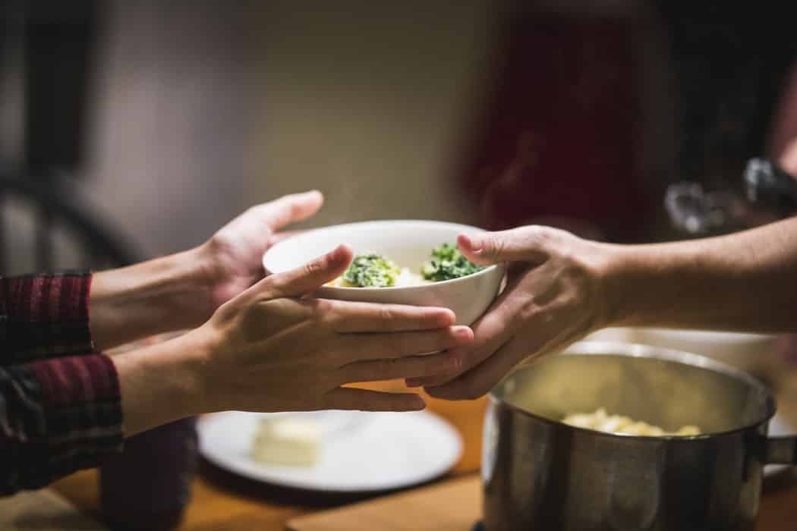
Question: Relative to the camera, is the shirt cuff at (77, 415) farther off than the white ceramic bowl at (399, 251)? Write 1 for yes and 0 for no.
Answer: 0

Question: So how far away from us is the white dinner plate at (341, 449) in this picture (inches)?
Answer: It's roughly 50.6 inches from the lens.

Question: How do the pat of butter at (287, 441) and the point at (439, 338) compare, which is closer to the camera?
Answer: It's the point at (439, 338).

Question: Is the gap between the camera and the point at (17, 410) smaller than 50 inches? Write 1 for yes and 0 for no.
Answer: 1

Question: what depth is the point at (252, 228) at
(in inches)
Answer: 45.2 inches.

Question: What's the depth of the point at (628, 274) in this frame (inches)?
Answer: Somewhere near 41.8 inches.

